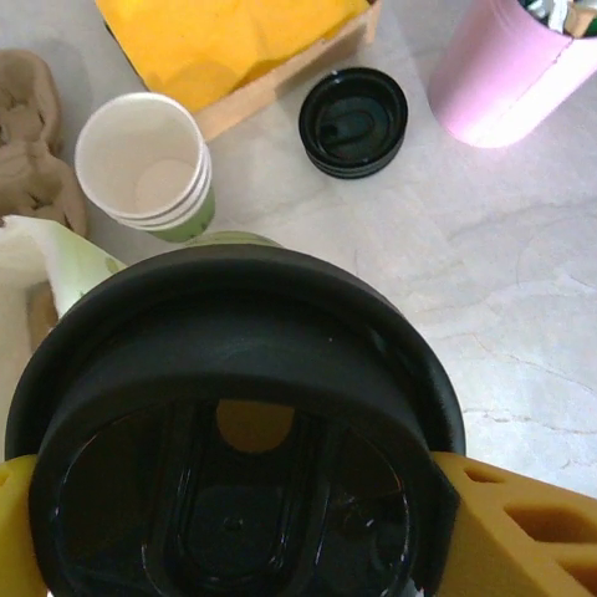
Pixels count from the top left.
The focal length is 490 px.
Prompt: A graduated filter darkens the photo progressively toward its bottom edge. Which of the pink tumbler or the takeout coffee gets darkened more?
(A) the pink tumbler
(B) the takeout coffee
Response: (B)

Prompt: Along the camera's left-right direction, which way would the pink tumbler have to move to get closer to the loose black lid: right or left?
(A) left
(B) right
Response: (A)

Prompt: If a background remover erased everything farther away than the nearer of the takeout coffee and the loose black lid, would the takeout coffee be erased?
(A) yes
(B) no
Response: (B)

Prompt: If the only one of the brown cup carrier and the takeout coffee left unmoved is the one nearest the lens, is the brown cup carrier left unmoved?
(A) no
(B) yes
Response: (A)

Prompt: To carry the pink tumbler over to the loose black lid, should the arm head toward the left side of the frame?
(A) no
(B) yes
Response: (B)

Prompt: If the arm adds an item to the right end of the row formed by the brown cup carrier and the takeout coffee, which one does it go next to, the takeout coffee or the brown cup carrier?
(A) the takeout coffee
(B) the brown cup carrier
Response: (A)

